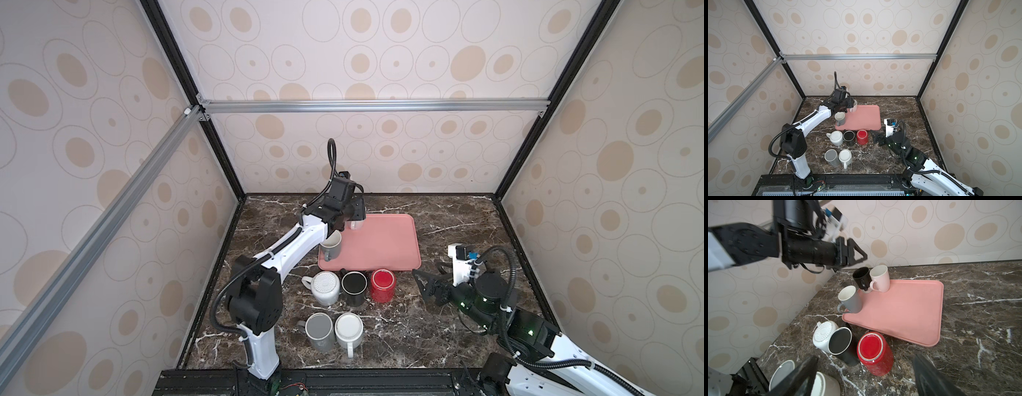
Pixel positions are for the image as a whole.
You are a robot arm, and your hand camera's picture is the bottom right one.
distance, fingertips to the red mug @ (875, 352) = 0.197 m
